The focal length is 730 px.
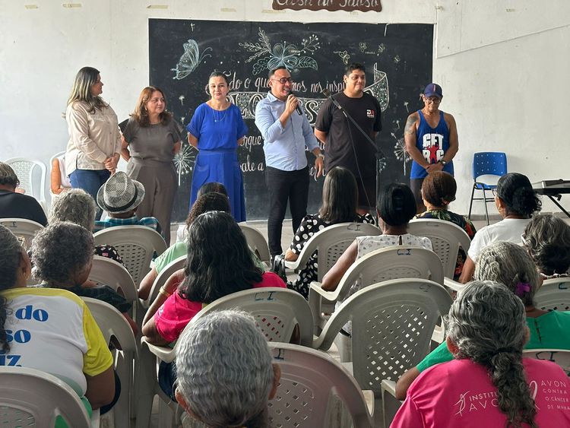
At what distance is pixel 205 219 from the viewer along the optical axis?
237 cm

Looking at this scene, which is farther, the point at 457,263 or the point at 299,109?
the point at 299,109

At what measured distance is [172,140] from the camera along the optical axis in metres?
5.73

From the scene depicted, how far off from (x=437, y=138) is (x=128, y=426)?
4.26 m

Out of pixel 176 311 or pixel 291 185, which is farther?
pixel 291 185

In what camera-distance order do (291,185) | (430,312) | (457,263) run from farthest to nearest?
(291,185) > (457,263) > (430,312)

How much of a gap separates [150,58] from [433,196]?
4.33 metres

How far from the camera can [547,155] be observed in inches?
339

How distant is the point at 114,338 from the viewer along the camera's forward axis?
2416 millimetres

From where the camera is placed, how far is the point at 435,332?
9.05 feet

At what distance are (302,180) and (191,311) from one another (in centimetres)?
368

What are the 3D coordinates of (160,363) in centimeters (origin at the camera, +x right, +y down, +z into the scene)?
(-43, 52, 254)

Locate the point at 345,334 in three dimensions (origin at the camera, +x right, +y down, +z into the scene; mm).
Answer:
(257, 511, 3117)

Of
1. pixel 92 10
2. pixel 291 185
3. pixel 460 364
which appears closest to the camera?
pixel 460 364

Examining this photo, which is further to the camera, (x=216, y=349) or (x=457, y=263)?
(x=457, y=263)

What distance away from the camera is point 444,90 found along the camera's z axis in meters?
8.25

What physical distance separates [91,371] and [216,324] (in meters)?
0.78

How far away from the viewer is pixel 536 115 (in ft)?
27.9

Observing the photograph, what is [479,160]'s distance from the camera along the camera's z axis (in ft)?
27.2

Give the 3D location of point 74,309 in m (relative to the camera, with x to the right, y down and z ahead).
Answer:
(-0.54, 0.25, 1.89)

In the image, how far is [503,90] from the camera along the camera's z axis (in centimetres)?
839

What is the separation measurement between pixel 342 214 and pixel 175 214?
4104mm

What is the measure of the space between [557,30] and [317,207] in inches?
136
